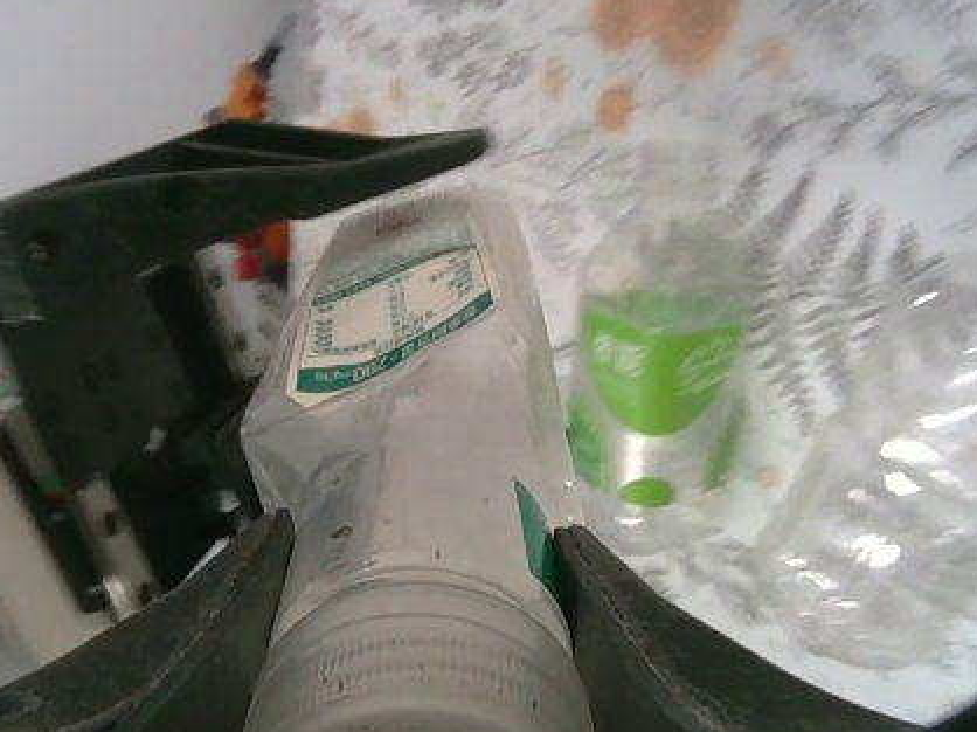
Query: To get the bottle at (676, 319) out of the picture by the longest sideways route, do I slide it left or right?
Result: left
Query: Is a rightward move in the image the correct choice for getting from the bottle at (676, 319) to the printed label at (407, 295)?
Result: no
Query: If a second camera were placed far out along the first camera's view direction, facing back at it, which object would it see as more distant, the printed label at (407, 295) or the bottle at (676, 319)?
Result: the printed label
